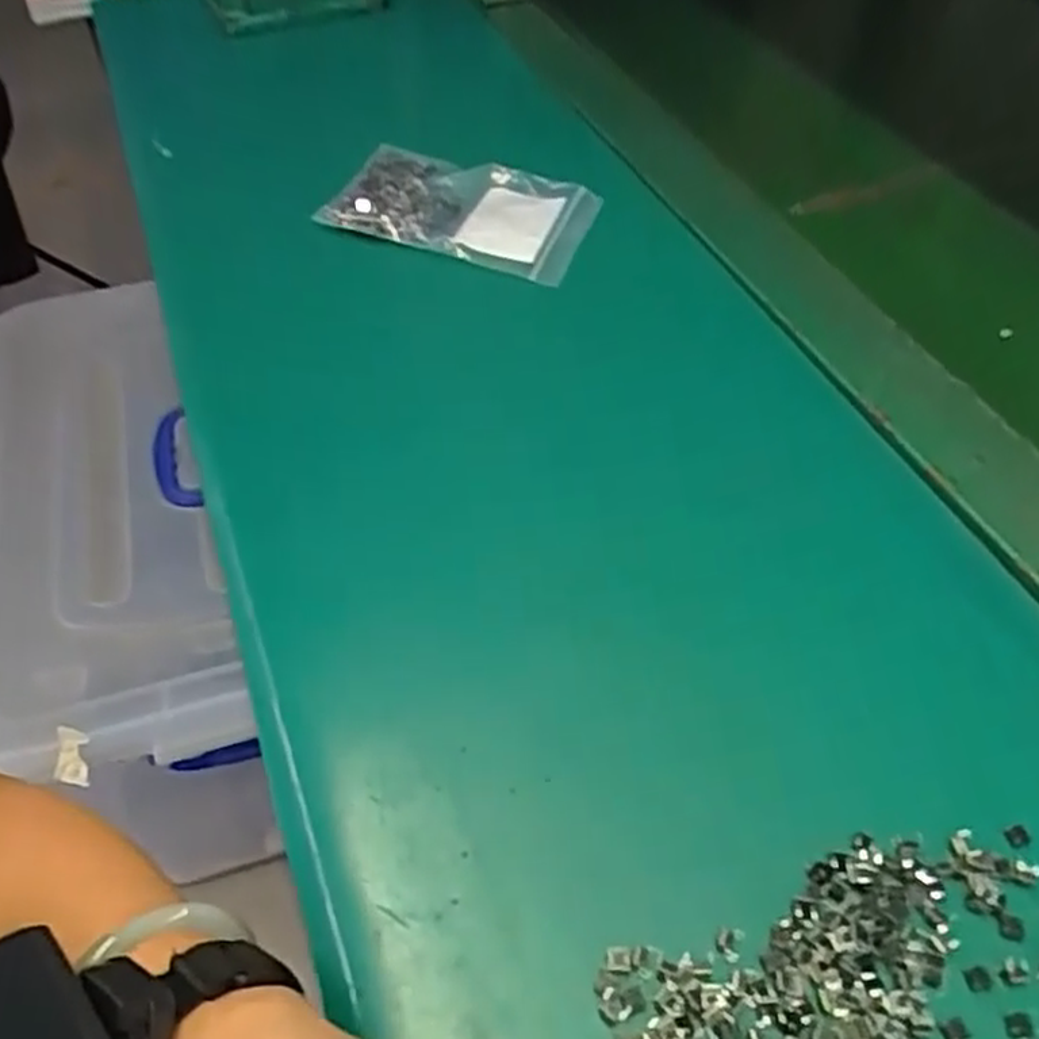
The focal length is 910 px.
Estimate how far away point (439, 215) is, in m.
0.542
